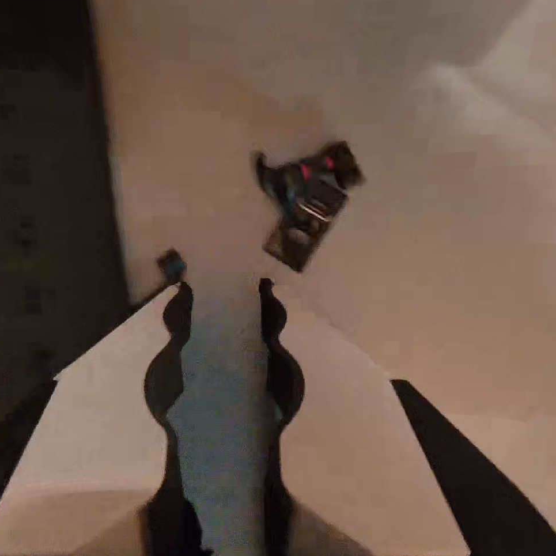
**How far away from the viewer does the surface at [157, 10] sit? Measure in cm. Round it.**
18

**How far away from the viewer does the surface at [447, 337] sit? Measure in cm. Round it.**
17

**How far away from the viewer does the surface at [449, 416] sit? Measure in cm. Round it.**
17

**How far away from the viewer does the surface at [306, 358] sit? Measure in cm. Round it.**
10

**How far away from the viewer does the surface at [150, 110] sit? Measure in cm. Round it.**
17

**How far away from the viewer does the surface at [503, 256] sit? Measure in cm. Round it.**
18

